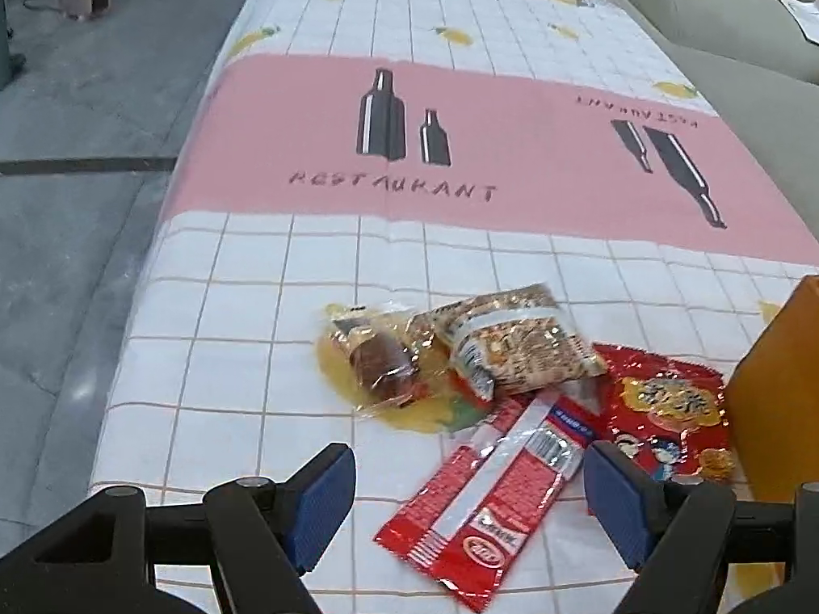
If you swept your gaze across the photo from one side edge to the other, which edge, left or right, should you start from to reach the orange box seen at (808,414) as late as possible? left
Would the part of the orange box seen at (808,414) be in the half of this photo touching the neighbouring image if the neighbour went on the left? no
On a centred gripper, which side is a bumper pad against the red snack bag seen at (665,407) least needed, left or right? left
